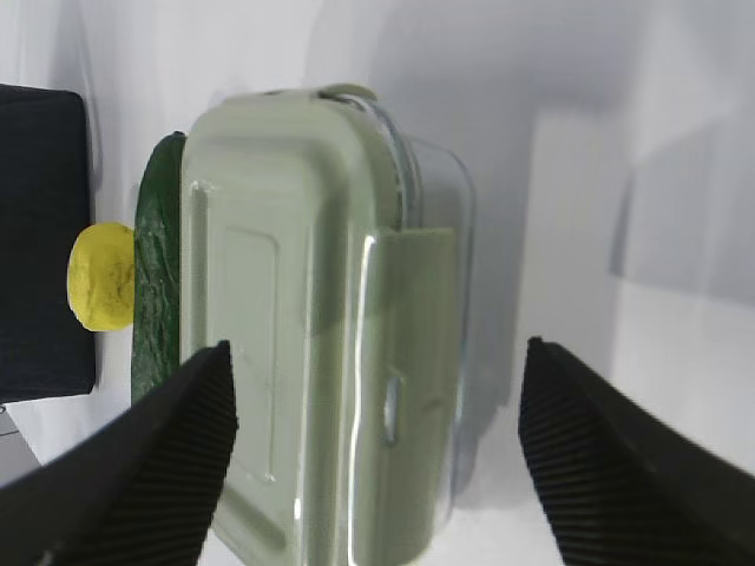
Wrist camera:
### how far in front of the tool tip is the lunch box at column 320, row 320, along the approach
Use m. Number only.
0.021

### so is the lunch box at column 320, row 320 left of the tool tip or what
yes

